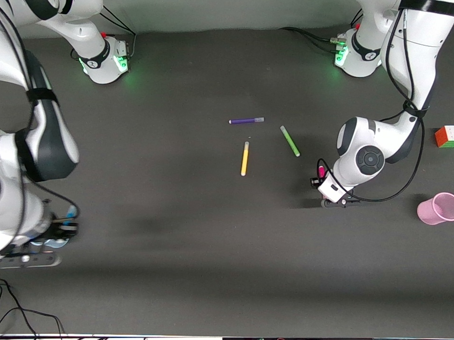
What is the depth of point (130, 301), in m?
0.974
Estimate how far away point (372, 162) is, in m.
0.721
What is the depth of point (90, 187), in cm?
111.2
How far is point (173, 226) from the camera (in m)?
1.051
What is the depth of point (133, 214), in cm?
107.2
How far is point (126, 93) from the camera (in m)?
1.244
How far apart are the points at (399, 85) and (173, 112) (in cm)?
88.7
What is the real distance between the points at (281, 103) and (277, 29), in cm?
36.9
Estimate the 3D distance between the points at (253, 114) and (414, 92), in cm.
59.1
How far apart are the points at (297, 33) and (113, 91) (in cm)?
80.8
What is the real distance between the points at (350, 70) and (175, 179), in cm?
80.3
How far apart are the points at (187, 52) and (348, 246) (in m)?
0.975
